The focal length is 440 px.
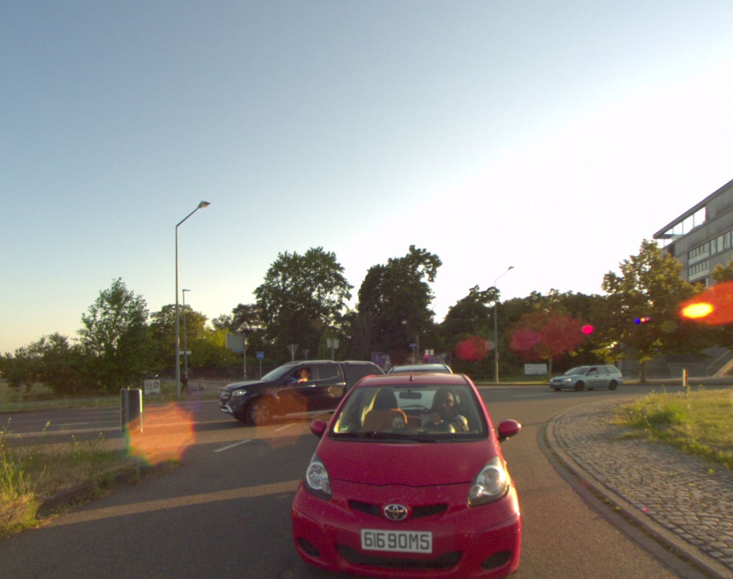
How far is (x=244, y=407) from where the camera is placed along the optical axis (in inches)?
448

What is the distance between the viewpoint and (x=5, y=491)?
4.54m

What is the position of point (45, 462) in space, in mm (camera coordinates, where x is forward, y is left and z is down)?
(6578, 5283, 2781)

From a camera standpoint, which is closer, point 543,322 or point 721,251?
point 543,322

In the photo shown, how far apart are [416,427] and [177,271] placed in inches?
859

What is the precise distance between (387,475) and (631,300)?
4798cm

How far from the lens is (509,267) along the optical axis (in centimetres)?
4021

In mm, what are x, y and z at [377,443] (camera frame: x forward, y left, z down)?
(4451, -104, 1608)

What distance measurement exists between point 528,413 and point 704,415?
4.50 meters

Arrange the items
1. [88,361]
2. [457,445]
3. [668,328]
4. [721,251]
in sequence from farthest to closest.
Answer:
[721,251] → [668,328] → [88,361] → [457,445]

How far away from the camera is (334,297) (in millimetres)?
71531

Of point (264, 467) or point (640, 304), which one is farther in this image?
point (640, 304)

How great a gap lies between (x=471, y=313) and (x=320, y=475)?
6868 centimetres

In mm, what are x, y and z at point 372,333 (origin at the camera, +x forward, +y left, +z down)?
(52457, -565, 5257)

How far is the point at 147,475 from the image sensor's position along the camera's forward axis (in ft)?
19.9

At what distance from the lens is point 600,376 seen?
25.5m

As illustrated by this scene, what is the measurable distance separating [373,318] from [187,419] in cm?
3857

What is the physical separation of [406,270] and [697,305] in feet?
91.8

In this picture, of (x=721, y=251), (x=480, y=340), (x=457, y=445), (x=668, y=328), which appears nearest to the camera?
(x=457, y=445)

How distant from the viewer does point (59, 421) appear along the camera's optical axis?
48.0 feet

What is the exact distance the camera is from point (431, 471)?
297cm

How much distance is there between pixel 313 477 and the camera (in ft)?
10.1

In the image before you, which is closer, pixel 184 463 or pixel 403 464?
pixel 403 464
